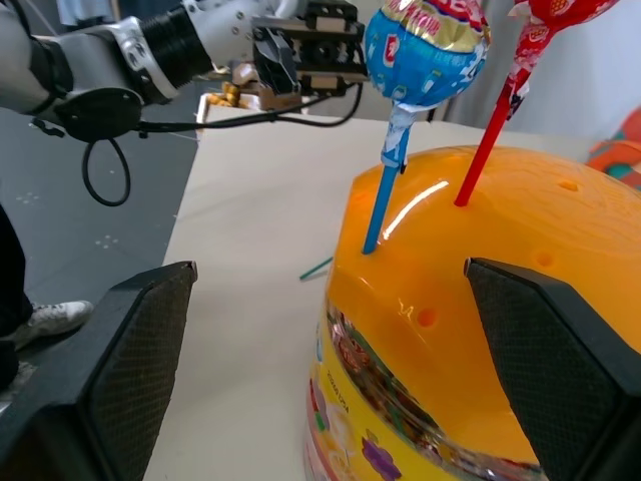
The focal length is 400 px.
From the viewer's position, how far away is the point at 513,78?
108 mm

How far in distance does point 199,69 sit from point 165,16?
42 mm

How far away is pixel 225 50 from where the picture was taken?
0.292 meters

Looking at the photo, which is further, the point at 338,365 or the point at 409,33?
the point at 338,365

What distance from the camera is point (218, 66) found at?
0.991ft

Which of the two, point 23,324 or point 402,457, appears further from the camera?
point 23,324

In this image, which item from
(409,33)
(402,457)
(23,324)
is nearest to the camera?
(409,33)

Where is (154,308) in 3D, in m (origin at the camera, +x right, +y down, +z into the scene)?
(-0.031, 0.013, 0.076)

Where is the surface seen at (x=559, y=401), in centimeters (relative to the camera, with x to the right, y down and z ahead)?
(4.2, 2.8, 6.7)

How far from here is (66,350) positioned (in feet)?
0.198

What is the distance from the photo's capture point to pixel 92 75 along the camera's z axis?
26.6 centimetres

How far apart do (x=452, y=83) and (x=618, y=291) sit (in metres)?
0.073

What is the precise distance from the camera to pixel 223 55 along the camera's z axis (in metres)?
0.295

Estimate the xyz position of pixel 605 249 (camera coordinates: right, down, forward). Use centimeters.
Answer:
(8.6, 0.3, 11.4)

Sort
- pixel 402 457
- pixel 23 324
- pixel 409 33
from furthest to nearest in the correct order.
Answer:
1. pixel 23 324
2. pixel 402 457
3. pixel 409 33

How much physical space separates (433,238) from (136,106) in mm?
253

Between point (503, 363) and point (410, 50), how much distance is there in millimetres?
76

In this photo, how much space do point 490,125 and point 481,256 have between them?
1.52 inches

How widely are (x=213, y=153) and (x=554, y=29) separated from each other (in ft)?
1.543

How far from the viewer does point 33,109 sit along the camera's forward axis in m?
0.259

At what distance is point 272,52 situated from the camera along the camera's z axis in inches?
9.92

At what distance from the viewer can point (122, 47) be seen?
0.280 m

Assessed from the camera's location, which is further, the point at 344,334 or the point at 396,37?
the point at 344,334
